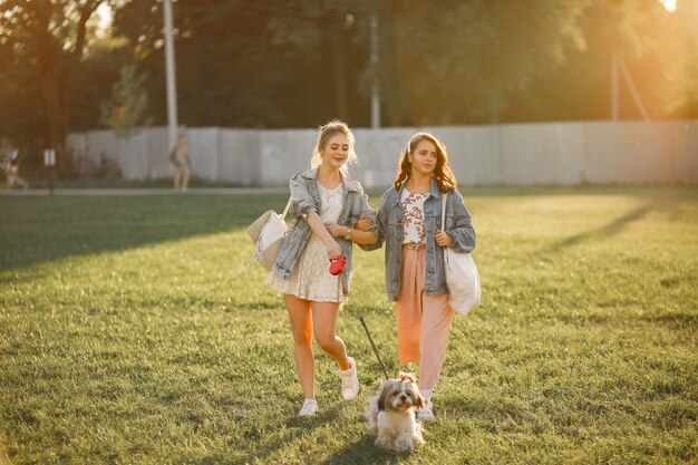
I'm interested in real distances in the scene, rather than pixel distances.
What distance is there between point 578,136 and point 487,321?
77.0ft

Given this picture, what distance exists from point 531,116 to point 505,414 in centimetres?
3275

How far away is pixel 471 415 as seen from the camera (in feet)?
17.0

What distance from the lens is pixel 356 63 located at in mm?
34969

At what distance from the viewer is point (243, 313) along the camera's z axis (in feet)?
26.8

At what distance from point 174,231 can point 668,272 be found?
28.2ft

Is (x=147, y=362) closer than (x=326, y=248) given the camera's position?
No

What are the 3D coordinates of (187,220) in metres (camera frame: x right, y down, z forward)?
(-3.26, -0.25, 17.23)

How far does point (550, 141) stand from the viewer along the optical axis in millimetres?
29969

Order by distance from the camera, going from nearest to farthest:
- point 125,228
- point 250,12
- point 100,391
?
point 100,391 < point 125,228 < point 250,12

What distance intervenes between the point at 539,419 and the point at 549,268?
18.7ft

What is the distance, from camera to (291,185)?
17.4 feet

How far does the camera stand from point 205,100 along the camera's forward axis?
119 feet

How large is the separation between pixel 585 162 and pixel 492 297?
22.2m

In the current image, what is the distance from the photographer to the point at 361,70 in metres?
32.9

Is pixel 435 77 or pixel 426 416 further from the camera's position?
pixel 435 77

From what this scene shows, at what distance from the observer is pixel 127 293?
915cm

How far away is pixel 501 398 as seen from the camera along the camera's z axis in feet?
17.8

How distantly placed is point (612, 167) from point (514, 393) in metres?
25.6

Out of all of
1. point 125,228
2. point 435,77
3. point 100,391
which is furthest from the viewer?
point 435,77

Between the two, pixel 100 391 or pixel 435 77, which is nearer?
pixel 100 391

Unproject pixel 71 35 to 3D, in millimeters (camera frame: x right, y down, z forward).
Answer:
(-11692, -8328, 35938)

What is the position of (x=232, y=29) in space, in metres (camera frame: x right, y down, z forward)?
(-4.82, -8.40, 35.25)
